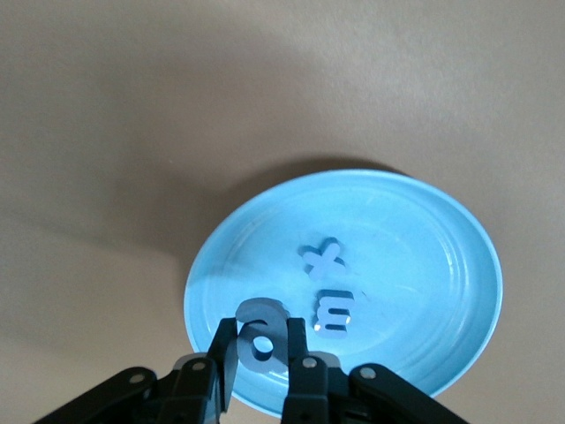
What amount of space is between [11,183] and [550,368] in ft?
1.31

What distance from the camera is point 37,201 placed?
204mm

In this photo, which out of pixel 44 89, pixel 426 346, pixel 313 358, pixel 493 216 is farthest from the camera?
pixel 426 346

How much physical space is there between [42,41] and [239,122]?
0.10m

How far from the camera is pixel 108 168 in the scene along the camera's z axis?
0.20 metres

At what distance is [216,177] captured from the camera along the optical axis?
0.20 m

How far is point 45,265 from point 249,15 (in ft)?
0.66

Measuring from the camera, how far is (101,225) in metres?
0.21

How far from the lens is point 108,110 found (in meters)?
0.18

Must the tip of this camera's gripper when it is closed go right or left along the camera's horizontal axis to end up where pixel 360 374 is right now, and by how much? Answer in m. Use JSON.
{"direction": "right", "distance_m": 0.035}

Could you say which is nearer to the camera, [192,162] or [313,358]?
[313,358]

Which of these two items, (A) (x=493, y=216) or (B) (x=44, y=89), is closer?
(B) (x=44, y=89)

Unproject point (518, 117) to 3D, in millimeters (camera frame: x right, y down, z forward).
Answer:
(130, -53, 187)

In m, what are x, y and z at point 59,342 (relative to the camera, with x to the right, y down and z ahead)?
(-0.165, 0.095, 0.248)

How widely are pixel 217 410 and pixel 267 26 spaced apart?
169mm

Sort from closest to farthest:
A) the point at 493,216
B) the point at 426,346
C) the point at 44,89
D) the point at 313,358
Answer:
the point at 313,358 < the point at 44,89 < the point at 493,216 < the point at 426,346

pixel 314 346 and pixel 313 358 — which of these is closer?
pixel 313 358

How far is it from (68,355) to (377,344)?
229 mm

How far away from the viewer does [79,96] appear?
0.18 meters

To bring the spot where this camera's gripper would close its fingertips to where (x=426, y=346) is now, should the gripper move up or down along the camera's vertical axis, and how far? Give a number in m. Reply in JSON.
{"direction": "down", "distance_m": 0.034}

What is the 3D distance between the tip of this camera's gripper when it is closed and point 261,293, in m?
0.06

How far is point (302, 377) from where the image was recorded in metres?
0.11

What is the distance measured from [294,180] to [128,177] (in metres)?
0.10

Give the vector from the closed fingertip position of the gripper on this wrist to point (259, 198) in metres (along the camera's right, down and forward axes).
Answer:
(-0.002, -0.068, 0.016)

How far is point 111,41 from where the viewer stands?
17.0 centimetres

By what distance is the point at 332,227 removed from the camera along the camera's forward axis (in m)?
0.21

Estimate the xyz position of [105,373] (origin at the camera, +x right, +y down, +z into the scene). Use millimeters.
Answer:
(-138, 123, 261)
